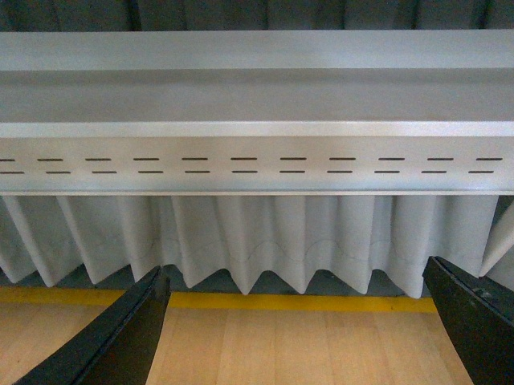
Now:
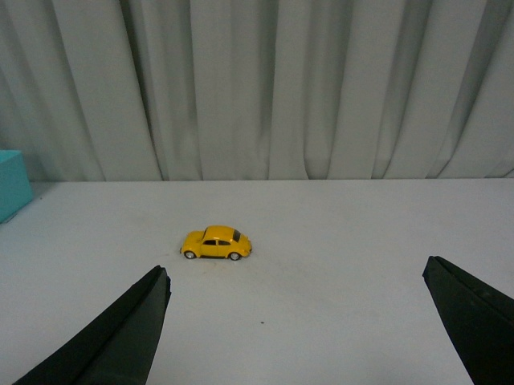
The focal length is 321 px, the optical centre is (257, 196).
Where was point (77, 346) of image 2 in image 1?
on the gripper
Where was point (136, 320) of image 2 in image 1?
on the gripper
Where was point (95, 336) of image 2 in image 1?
on the gripper
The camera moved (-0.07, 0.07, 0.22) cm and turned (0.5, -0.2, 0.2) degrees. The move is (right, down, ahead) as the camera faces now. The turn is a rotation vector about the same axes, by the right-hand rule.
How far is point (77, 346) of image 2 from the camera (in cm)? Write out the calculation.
Match in image 1: it moves with the camera, so can't triangulate
Depth by eye ≈ 7.2 cm
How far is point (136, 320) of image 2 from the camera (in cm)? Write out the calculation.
Match in image 1: it moves with the camera, so can't triangulate
Depth by eye ≈ 8.2 cm
